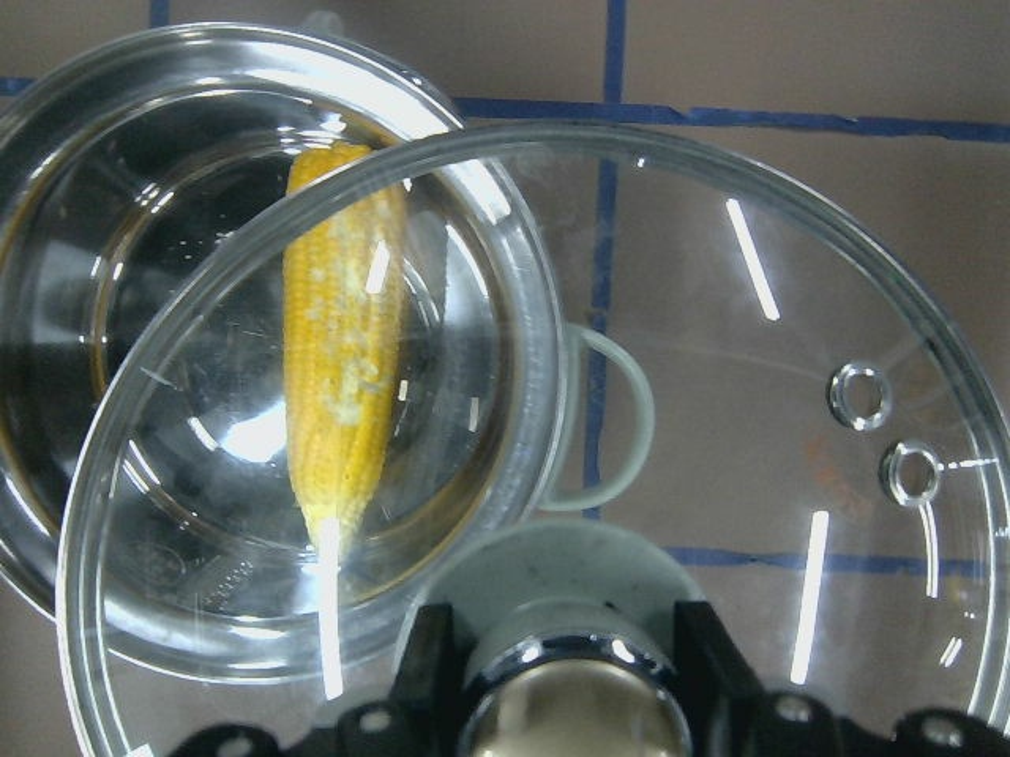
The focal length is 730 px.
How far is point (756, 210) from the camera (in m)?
0.20
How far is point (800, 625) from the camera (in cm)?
38.6
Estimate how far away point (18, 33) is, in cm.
38.6
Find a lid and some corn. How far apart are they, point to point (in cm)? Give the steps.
Lid: at (822, 480), depth ≈ 39.5 cm
Corn: at (341, 267), depth ≈ 26.7 cm
Difference in the image plane ≈ 24.9 cm
Depth difference = 39.5 − 26.7 = 12.8 cm
Total distance = √(difference in the image plane² + depth difference²) = √(24.9² + 12.8²) = 28.0 cm
